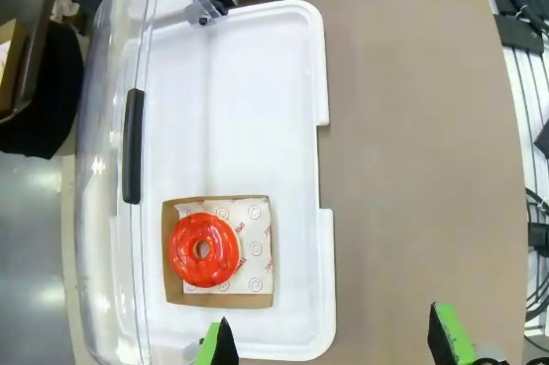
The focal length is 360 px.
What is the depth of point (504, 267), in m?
0.390
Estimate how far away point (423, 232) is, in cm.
40.7
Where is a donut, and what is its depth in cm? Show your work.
Pixel: (203, 241)
Endpoints: (204, 213), (204, 287)
Size in the image = 287 − 213 = 74 px
Real size ≈ 8.9 cm
Depth = focal length × real size / size in the image = 360 × 8.9 / 74 = 43.3 cm
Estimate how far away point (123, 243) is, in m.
0.269
